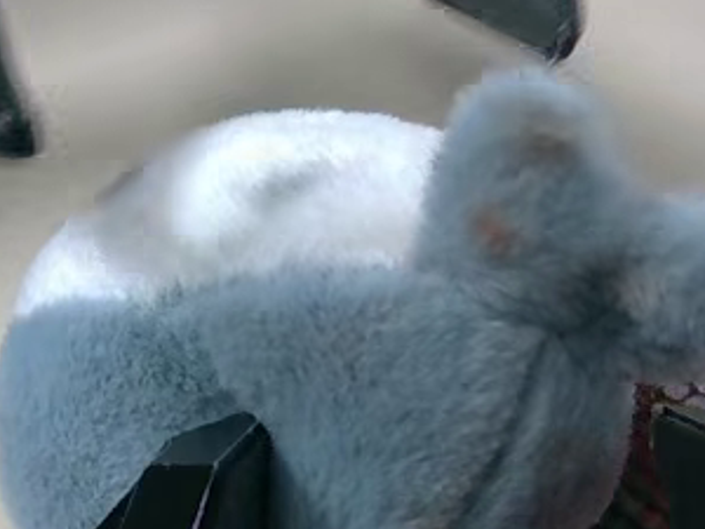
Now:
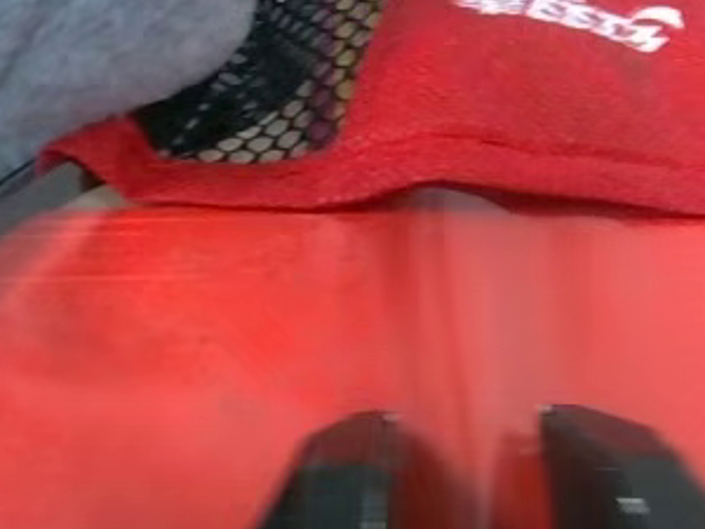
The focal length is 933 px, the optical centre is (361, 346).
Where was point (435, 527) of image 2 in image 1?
out of view
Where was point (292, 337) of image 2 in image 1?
out of view
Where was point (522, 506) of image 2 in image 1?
out of view
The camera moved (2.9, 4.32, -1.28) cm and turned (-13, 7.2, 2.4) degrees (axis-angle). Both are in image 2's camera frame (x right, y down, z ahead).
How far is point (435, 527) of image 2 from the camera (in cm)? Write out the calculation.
Match in image 1: out of view, so can't triangulate
Estimated depth ≈ 9.9 cm
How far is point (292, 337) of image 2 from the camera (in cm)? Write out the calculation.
Match in image 1: out of view, so can't triangulate
Estimated depth ≈ 11.3 cm
